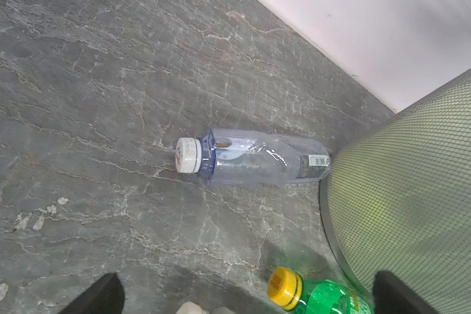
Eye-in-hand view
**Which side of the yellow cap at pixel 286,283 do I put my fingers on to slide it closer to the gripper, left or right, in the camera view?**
right

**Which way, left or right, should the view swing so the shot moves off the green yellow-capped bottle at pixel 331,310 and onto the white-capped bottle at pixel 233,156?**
left

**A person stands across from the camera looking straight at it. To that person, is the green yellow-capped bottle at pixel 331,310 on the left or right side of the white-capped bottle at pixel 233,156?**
left

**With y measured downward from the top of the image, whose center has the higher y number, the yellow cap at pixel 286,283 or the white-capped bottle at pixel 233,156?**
the yellow cap

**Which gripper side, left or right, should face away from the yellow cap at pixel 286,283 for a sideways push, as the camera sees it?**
left

